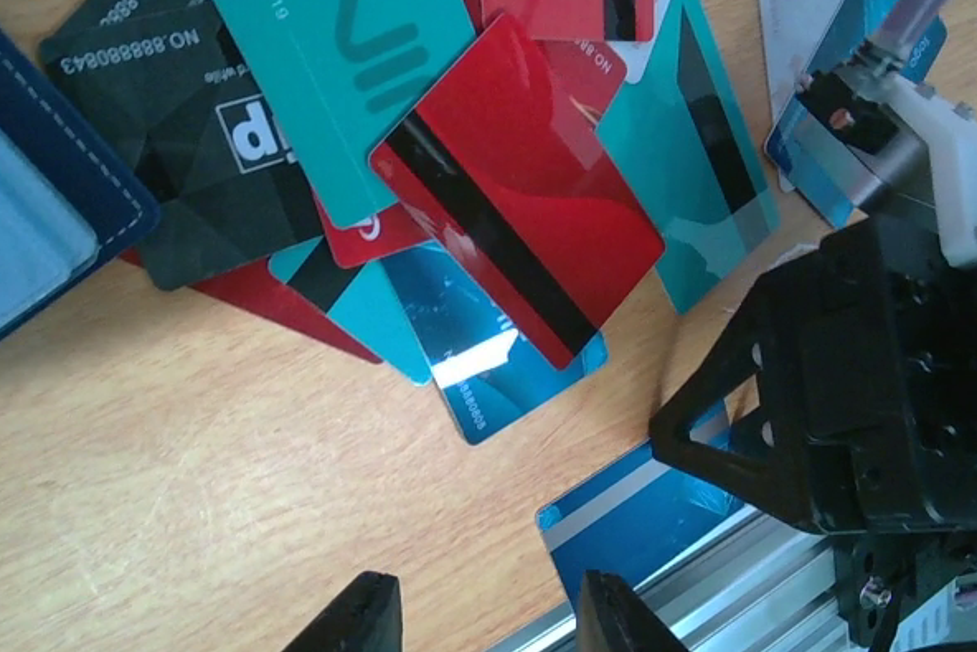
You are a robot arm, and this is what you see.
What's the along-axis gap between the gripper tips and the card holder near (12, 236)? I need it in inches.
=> 1.9 inches
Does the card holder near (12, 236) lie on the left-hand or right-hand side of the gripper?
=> Left
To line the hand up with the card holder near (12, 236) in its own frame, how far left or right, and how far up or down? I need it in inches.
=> 3.6 inches to the left; 1.7 inches up
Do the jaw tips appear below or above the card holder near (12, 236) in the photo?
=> Below
